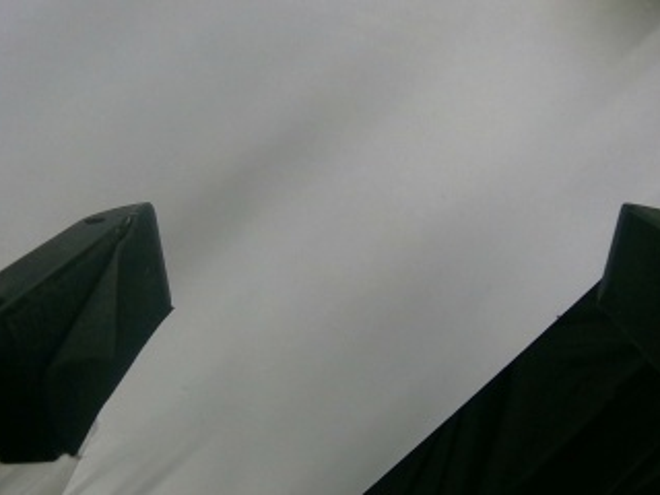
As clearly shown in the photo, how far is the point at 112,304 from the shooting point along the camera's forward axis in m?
0.076

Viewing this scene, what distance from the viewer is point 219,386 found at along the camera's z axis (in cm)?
21.3

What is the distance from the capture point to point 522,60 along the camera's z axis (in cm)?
20.6

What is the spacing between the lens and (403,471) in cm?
29.6

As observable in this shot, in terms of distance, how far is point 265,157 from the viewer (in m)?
0.195

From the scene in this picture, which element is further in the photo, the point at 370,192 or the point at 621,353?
the point at 621,353

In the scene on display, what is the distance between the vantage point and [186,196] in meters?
0.192

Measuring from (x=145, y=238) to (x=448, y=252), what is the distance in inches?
6.50

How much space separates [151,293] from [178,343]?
0.126 meters

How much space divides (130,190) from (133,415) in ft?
0.334

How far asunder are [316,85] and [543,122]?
115 millimetres

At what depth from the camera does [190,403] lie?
0.696ft

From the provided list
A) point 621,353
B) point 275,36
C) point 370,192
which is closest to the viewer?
point 275,36

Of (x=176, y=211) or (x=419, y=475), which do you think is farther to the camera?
(x=419, y=475)

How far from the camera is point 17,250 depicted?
18.5 cm

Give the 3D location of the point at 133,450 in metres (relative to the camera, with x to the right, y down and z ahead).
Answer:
(-0.090, 0.094, 0.212)

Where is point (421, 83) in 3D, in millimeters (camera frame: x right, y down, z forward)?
(42, -75, 200)

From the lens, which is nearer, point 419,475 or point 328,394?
point 328,394

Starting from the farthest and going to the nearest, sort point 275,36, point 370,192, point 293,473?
point 293,473, point 370,192, point 275,36

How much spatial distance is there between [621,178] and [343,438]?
0.204 meters

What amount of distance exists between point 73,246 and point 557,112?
22.2 cm

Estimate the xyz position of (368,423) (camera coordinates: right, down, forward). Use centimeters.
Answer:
(2.0, 9.2, 23.3)

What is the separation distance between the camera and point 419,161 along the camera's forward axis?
208 millimetres
